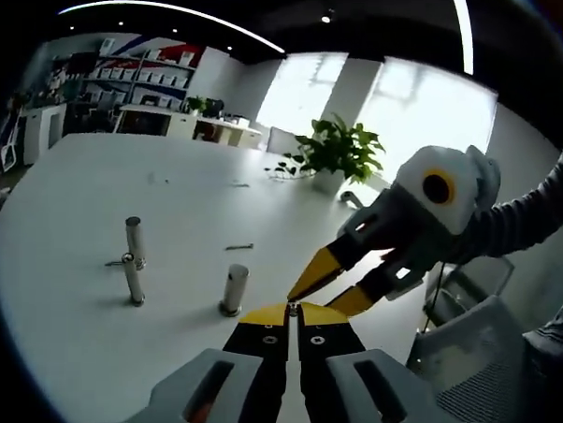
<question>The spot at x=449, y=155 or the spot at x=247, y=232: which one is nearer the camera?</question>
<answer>The spot at x=449, y=155</answer>
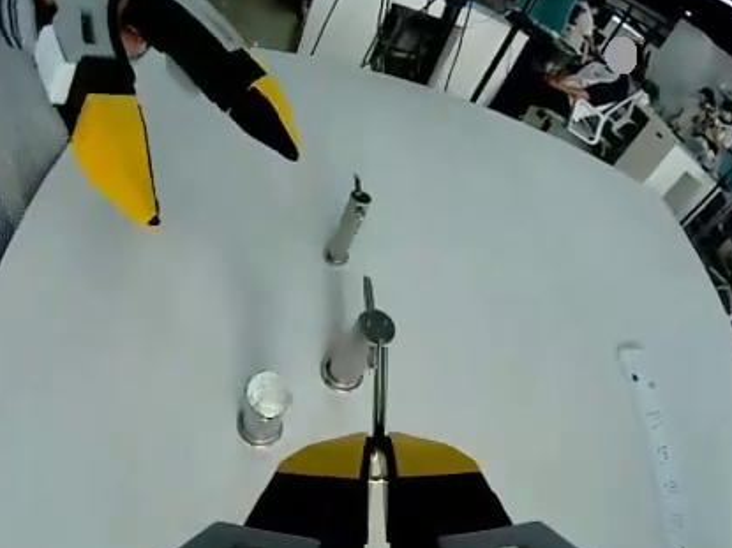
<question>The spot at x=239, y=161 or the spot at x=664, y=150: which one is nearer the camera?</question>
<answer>The spot at x=239, y=161</answer>
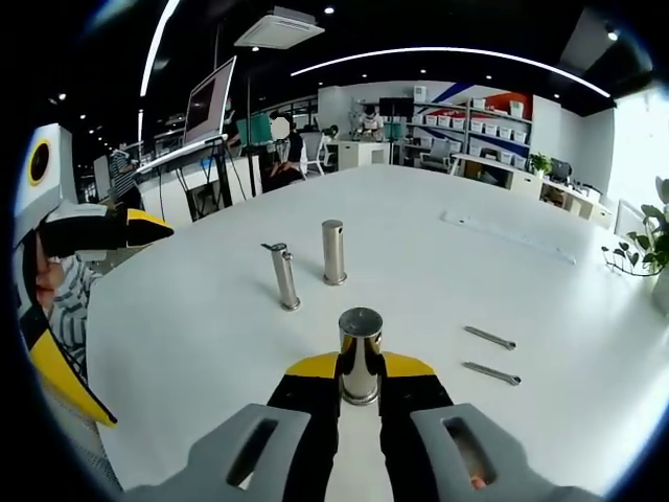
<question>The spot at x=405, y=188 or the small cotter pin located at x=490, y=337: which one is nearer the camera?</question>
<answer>The small cotter pin located at x=490, y=337</answer>
